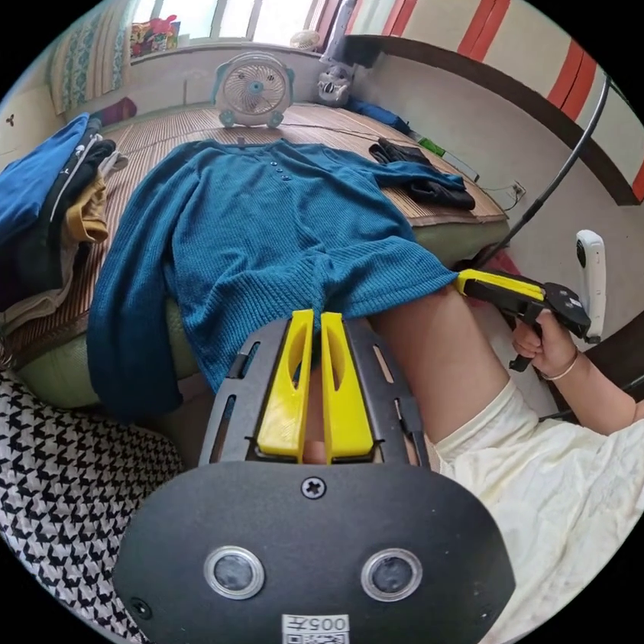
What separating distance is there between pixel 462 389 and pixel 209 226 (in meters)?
0.445

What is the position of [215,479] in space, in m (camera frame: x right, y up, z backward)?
(-0.029, -0.044, -0.045)

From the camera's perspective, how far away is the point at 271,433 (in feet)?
0.215

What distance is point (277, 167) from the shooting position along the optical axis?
0.440 metres

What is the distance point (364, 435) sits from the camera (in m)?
0.067

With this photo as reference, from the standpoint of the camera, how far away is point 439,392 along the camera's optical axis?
0.245 meters

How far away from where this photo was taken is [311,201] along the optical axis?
39.4 centimetres

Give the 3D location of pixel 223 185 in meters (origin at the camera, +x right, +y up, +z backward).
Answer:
(-0.200, 0.280, -0.359)

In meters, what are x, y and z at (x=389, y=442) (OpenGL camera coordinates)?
(0.023, -0.040, -0.064)

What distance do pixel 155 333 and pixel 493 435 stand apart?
1.532ft

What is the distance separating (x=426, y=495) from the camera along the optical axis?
4.4 centimetres

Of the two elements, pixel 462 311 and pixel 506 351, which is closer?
pixel 462 311

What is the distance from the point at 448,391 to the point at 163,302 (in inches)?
15.47

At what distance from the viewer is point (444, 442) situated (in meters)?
0.232

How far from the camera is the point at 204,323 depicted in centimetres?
21.6

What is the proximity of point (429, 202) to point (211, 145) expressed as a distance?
2.096 feet

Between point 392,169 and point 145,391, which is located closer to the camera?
point 145,391

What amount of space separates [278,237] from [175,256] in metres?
0.161

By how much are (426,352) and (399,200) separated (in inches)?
18.02

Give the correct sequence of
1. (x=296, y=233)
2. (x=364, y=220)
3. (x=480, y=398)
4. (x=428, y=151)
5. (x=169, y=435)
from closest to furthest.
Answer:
(x=480, y=398)
(x=296, y=233)
(x=364, y=220)
(x=169, y=435)
(x=428, y=151)

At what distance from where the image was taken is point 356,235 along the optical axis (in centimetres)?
37.3

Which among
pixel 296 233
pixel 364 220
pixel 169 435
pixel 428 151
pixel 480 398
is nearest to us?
pixel 480 398

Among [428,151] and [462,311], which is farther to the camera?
[428,151]
